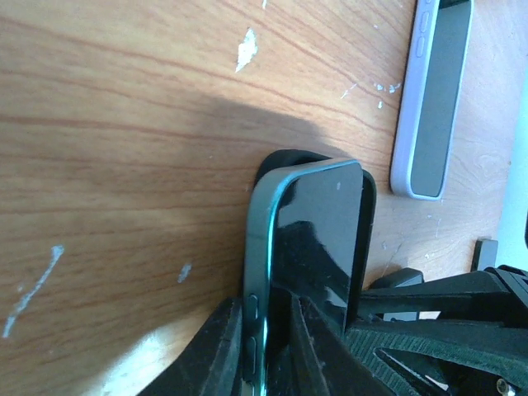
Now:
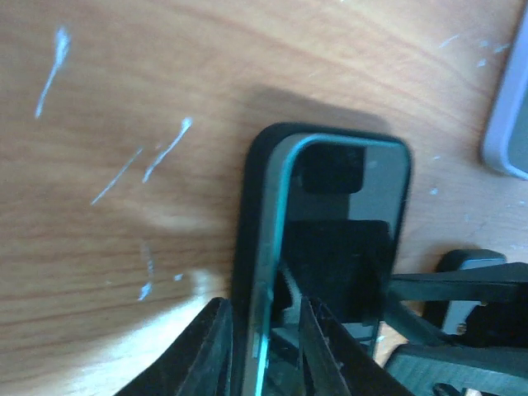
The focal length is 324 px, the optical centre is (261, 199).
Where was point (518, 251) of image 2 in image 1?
[431, 258]
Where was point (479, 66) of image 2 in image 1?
[378, 108]
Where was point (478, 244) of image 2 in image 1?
[398, 265]
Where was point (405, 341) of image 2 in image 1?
hidden
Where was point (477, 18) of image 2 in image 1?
[370, 67]
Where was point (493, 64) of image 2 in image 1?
[390, 104]
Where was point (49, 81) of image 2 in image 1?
out of view
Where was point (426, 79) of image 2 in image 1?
[332, 131]
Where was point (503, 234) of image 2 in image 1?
[417, 248]
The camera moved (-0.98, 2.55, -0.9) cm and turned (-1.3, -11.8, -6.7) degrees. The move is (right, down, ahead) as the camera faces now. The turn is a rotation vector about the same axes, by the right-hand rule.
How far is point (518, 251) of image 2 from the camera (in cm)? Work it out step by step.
Match in image 1: (431, 258)
Lens distortion: small
With the camera's turn undone = (431, 258) rotated by (1.3, 11.8, 6.7) degrees = (517, 285)
Disparity in y = 285 - 251 = 34 px
Pixels from centre = 285 - 199 = 86 px
Depth = (focal length * move down - pixels from centre * move ahead) / disparity = (324 * 2.55 - 86 * (-0.9)) / 34 = (826.2 - (-77.4)) / 34 = 903.6 / 34 = 26.6 cm
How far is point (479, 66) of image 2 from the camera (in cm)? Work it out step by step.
Match in image 1: (378, 108)
Lens distortion: small
With the camera's turn undone = (378, 108) rotated by (1.3, 11.8, 6.7) degrees = (474, 110)
Disparity in y = 110 - 66 = 44 px
Pixels from centre = 110 - 199 = -89 px
Depth = (focal length * move down - pixels from centre * move ahead) / disparity = (324 * 2.55 - (-89) * (-0.9)) / 44 = (826.2 - 80.1) / 44 = 746.1 / 44 = 17.0 cm
